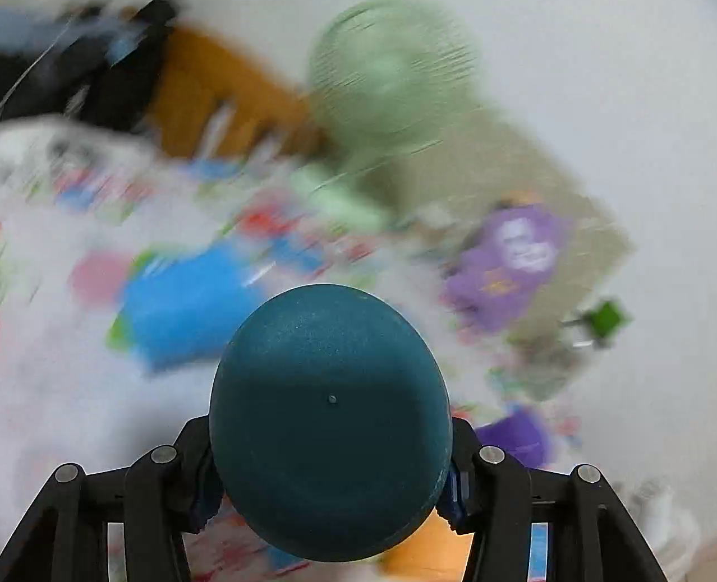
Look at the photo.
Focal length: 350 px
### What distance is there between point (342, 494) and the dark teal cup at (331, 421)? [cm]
1.8 centimeters

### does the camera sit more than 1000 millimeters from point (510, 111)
No

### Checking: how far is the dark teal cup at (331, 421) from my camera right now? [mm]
73 millimeters

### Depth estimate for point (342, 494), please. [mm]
68 millimeters

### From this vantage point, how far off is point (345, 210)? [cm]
49.9 centimeters

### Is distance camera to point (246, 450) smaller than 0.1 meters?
Yes

